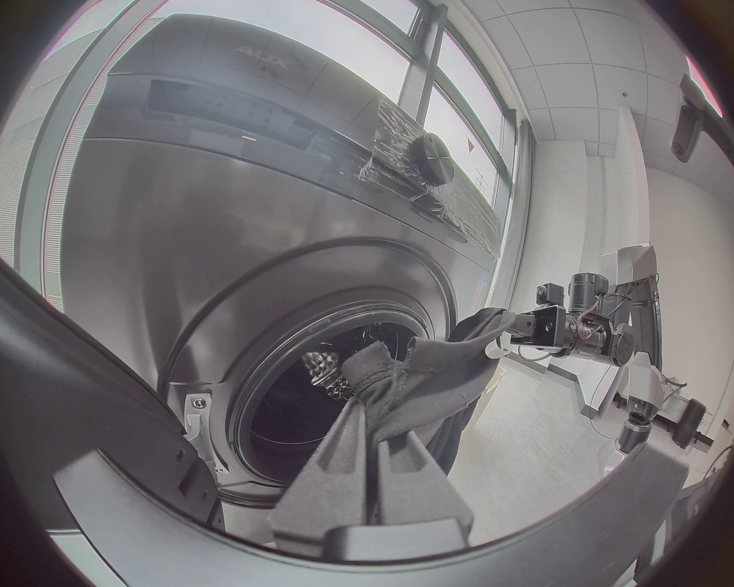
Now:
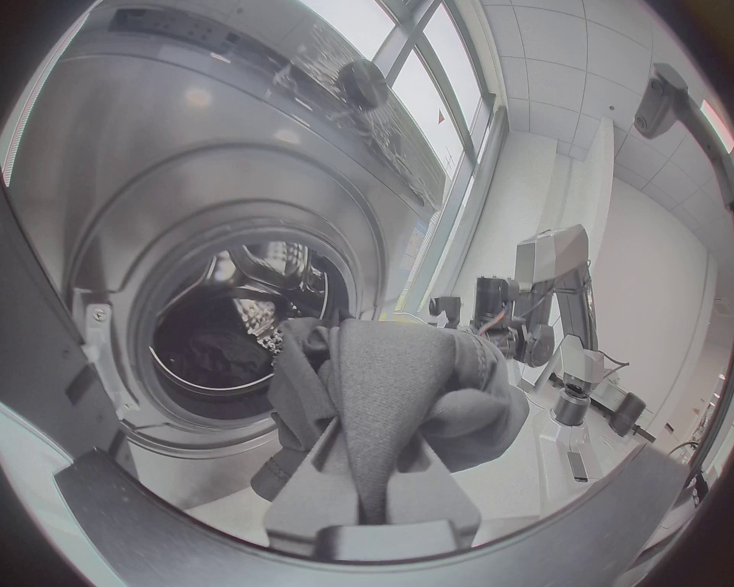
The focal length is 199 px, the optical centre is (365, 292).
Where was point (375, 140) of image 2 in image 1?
[446, 213]
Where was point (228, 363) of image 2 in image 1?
[303, 419]
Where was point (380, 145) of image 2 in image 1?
[450, 216]
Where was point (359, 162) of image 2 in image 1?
[433, 236]
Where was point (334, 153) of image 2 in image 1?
[413, 234]
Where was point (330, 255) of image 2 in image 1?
[410, 324]
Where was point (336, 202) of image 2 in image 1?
[415, 276]
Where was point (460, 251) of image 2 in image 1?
[510, 276]
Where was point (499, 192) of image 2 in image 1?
[539, 208]
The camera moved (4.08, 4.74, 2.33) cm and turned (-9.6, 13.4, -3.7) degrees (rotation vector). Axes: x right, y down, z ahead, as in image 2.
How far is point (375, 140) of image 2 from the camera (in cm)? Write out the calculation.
Same point in image 1: (446, 213)
Lens distortion: too large to triangulate
Depth ≈ 19.6 cm
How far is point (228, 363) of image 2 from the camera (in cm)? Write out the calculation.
Same point in image 1: (303, 419)
Lens distortion: too large to triangulate
Depth ≈ 31.0 cm
